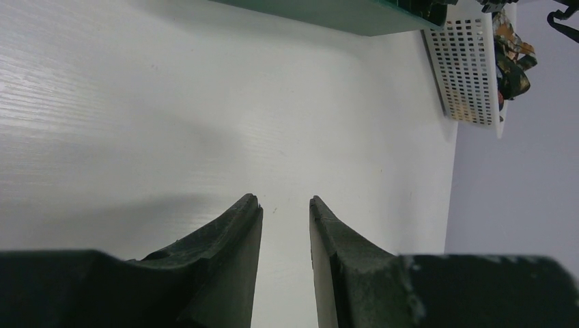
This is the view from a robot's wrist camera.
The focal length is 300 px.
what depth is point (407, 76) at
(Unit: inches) Around 18.4 inches.
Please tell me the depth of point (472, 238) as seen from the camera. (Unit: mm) Roughly 731 millimeters from the viewpoint.
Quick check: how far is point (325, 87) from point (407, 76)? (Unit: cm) Just about 23.2 centimeters.
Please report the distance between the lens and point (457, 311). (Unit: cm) Close to 3.0 centimeters.
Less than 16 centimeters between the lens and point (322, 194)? no
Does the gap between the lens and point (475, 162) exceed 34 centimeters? yes
